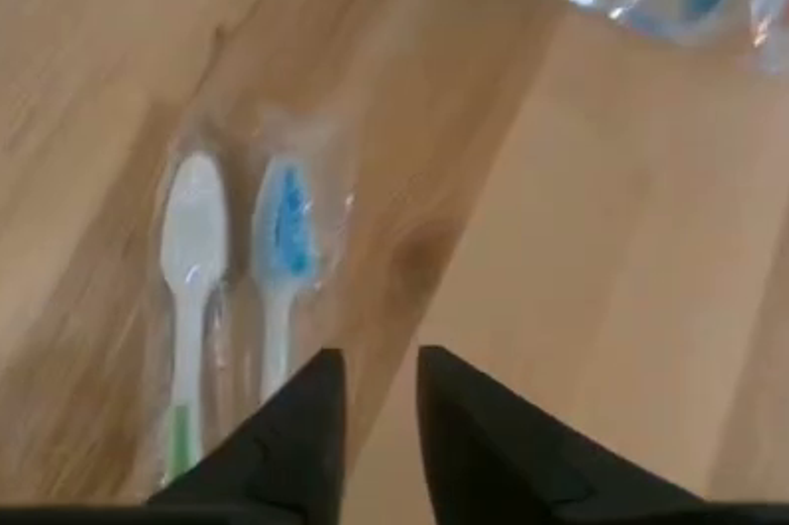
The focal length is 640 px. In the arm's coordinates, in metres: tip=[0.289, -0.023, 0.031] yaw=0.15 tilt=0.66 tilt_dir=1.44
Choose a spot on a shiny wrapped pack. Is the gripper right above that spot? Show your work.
Shiny wrapped pack: pixel (234, 325)
Where the gripper would land: (333, 391)
Gap right in the picture ≈ -0.024 m
Gap up in the picture ≈ 0.015 m
Picture right, in the arm's axes = (cos(yaw), sin(yaw)) = (cos(0.15), sin(0.15)) = (0.989, 0.149)
Picture up, in the arm's axes = (-sin(yaw), cos(yaw)) = (-0.149, 0.989)
Move = gap right × picture right + gap up × picture up = -0.024 × (0.989, 0.149) + 0.015 × (-0.149, 0.989) = (-0.026, 0.011) m
Goal = tip + move = (0.289, -0.023) + (-0.026, 0.011) = (0.263, -0.012) m
Length of the move = √((-0.026)² + 0.011²) = 0.028 m
Lined up (within 0.02 m)? 0.028 ≥ 0.02, so no
